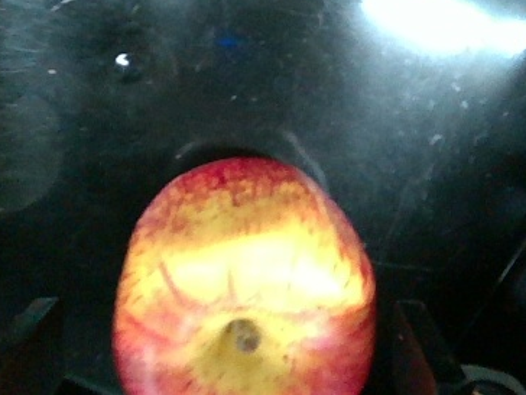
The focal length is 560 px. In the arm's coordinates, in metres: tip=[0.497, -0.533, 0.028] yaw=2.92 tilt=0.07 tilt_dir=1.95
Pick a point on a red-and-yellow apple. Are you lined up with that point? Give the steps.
Red-and-yellow apple: at (242, 316)
Going straight down, the gripper lands at: (229, 336)
Gap right in the image ~ 0.004 m
Gap up in the image ~ 0.026 m
Image right, in the arm's axes = (cos(yaw), sin(yaw)) = (cos(2.92), sin(2.92)) = (-0.976, 0.220)
Image up, in the arm's axes = (-sin(yaw), cos(yaw)) = (-0.220, -0.976)
Move = gap right * image right + gap up * image up = 0.004 * (-0.976, 0.220) + 0.026 * (-0.220, -0.976) = (-0.010, -0.024) m
Goal = tip + move = (0.497, -0.533) + (-0.010, -0.024) = (0.487, -0.557) m
Length of the move = sqrt((-0.010)**2 + (-0.024)**2) = 0.026 m
Lined up (within 0.02 m)? 0.026 >= 0.02, so no
